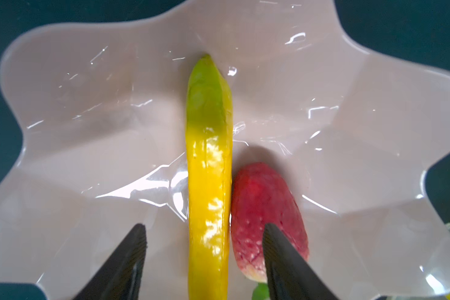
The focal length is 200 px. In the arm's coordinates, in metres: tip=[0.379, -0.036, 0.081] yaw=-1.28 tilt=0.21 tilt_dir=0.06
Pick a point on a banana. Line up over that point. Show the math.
Banana: at (208, 166)
Going straight down, the gripper lands at: (202, 200)
Error right in the image ≈ 0.003 m
Error up in the image ≈ 0.021 m
Image right, in the arm's axes = (cos(yaw), sin(yaw)) = (cos(-1.28), sin(-1.28)) = (0.287, -0.958)
Image up, in the arm's axes = (-sin(yaw), cos(yaw)) = (0.958, 0.287)
Move = error right × image right + error up × image up = 0.003 × (0.287, -0.958) + 0.021 × (0.958, 0.287) = (0.021, 0.003) m
Target = tip + move = (0.379, -0.036) + (0.021, 0.003) = (0.400, -0.033) m
Distance to move = √(0.021² + 0.003²) = 0.021 m
Lined up before the move (within 0.02 m)? 0.021 ≥ 0.02, so no
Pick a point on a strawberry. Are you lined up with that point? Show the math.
Strawberry: at (262, 198)
Going straight down, the gripper lands at: (202, 200)
Error right in the image ≈ 0.039 m
Error up in the image ≈ -0.004 m
Image right, in the arm's axes = (cos(yaw), sin(yaw)) = (cos(-1.28), sin(-1.28)) = (0.287, -0.958)
Image up, in the arm's axes = (-sin(yaw), cos(yaw)) = (0.958, 0.287)
Move = error right × image right + error up × image up = 0.039 × (0.287, -0.958) + (-0.004) × (0.958, 0.287) = (0.007, -0.039) m
Target = tip + move = (0.379, -0.036) + (0.007, -0.039) = (0.386, -0.075) m
Distance to move = √(0.007² + (-0.039)²) = 0.040 m
Lined up (within 0.02 m)? 0.040 ≥ 0.02, so no
